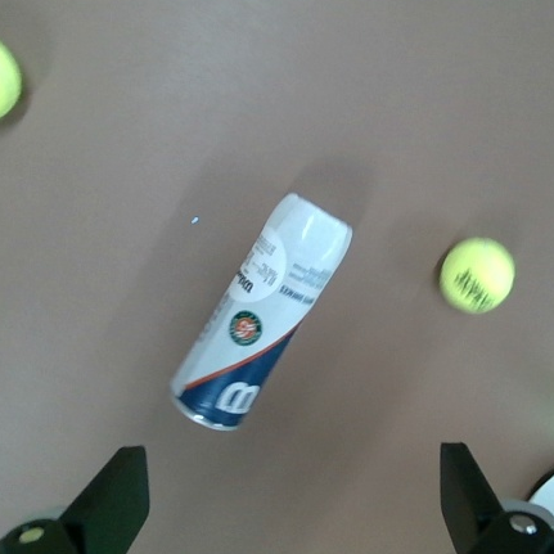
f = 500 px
Along its longest axis, the can measures 21.0 centimeters.
For the can, the width is 6.9 centimeters.
